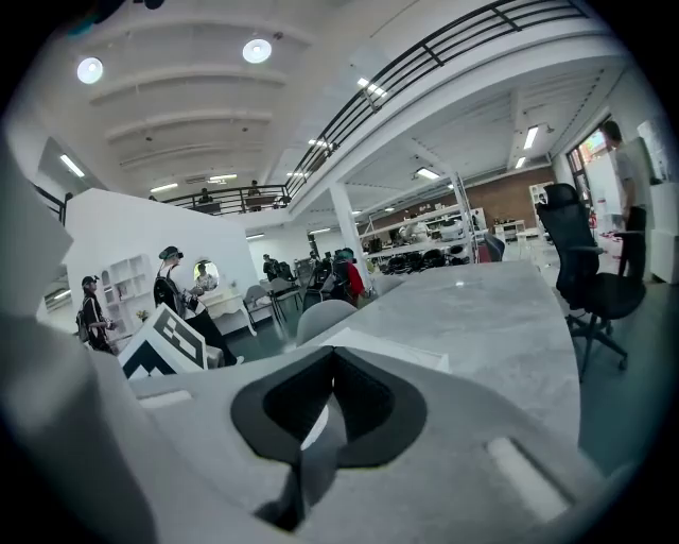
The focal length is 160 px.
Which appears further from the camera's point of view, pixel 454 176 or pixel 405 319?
pixel 454 176

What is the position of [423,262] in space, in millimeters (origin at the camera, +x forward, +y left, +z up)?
(2274, -1326, 84)

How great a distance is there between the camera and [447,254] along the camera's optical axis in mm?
2057

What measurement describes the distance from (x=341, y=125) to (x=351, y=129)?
0.957 feet

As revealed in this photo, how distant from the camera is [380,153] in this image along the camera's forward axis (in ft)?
7.41

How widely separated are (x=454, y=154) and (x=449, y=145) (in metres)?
0.56

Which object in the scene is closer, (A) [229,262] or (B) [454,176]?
(B) [454,176]

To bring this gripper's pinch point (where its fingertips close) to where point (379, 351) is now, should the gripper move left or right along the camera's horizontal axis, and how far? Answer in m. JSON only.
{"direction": "right", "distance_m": 0.086}

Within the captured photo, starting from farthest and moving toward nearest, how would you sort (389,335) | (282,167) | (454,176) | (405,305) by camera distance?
1. (282,167)
2. (454,176)
3. (405,305)
4. (389,335)

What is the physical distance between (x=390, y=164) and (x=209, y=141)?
521.3 centimetres

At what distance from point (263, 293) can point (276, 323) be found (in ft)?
2.10

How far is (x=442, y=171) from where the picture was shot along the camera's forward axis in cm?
343.3

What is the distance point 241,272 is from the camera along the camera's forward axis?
2.74m

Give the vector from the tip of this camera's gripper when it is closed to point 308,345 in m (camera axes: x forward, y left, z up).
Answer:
(0.391, 0.089, -0.204)

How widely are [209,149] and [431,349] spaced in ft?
21.38

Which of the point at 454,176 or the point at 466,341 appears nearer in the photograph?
the point at 466,341

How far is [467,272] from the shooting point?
691 mm

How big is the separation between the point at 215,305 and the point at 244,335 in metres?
0.76

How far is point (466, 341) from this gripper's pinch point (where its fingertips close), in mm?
372

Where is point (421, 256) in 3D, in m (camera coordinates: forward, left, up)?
(2.388, -1.355, 0.190)

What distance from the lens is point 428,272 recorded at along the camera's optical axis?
93.5cm

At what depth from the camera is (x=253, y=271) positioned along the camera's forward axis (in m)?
2.88

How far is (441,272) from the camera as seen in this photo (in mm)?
842

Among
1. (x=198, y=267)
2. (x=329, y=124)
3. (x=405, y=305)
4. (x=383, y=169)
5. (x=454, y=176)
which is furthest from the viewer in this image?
(x=383, y=169)

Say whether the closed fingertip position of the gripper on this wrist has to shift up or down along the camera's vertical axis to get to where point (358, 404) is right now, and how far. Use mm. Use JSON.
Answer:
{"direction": "down", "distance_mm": 22}

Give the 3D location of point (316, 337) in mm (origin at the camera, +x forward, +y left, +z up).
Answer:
(550, 74, -249)

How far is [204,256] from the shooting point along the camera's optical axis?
7.732 ft
